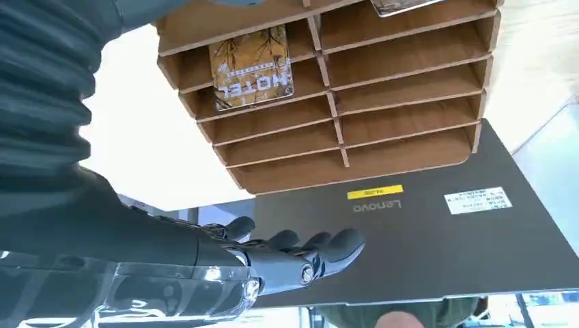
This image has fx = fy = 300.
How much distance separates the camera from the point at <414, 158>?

Approx. 244 millimeters.

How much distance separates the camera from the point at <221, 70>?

Approx. 203 millimeters.

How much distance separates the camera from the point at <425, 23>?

Approx. 176 millimeters.

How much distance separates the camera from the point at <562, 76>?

Approx. 368 millimeters.

